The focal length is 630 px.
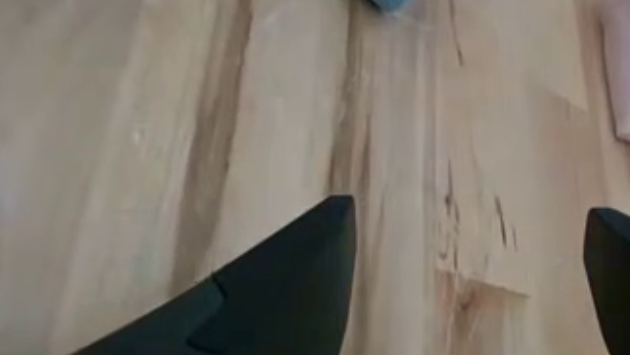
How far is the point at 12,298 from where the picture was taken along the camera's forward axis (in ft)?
0.357

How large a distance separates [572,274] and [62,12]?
16.5cm

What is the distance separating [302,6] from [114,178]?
70 mm

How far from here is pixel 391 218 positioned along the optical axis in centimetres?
16.1

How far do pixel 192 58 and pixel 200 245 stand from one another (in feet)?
0.136

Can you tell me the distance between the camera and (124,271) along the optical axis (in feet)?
0.393

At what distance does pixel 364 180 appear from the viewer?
16.0 centimetres

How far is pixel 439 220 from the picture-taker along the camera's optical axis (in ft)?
0.559

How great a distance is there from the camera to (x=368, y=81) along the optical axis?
6.73 inches

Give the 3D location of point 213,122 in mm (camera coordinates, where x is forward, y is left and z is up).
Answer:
(140, 21, 12)

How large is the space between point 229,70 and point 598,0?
0.211 meters

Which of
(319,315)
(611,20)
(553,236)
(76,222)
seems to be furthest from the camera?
(611,20)

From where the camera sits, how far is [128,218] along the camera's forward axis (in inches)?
4.84

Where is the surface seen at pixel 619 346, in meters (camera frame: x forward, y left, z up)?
(0.090, -0.046, -0.026)

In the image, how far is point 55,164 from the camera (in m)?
0.119

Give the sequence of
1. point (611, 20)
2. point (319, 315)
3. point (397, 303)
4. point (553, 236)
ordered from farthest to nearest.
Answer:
point (611, 20)
point (553, 236)
point (397, 303)
point (319, 315)

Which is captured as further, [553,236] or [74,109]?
[553,236]

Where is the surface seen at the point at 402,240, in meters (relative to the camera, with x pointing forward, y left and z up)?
(0.161, -0.023, -0.016)

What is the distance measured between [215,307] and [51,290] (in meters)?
0.054

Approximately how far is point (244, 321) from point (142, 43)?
0.086 meters

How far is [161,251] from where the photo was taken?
125 millimetres

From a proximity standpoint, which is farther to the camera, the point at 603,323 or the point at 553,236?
the point at 553,236

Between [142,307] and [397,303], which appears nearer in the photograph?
[142,307]
